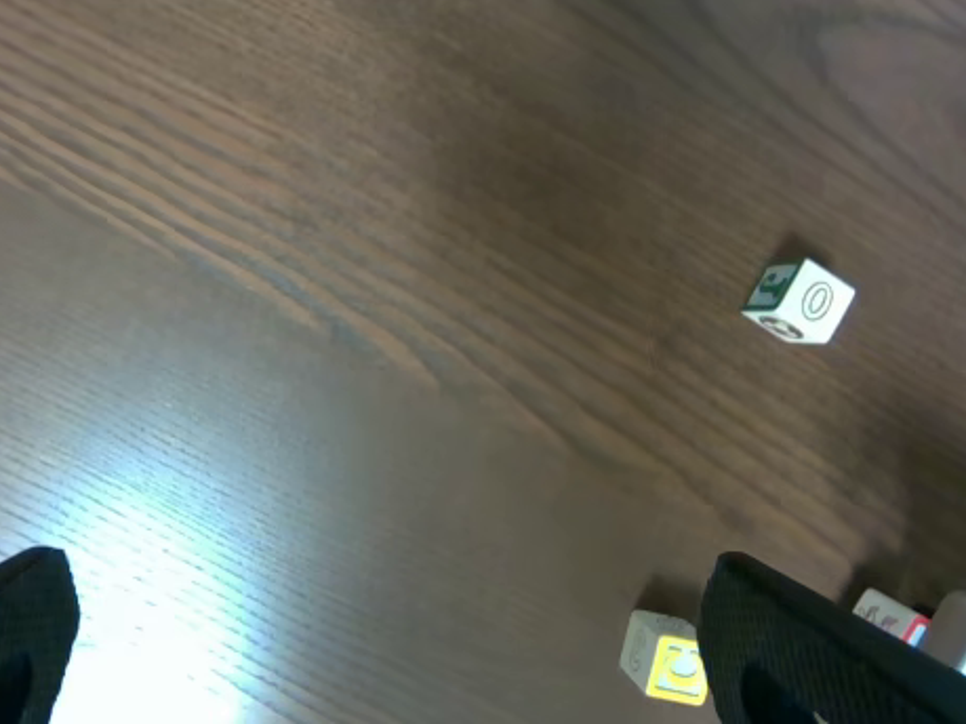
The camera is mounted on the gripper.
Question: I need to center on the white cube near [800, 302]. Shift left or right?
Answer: right

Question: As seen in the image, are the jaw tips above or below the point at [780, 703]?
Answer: above

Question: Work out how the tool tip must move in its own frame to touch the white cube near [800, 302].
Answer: right: 0.198m, down: 0.050m, forward: 0.226m

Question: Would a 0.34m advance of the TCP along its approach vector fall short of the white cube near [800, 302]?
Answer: no

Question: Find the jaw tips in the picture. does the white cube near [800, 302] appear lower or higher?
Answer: higher

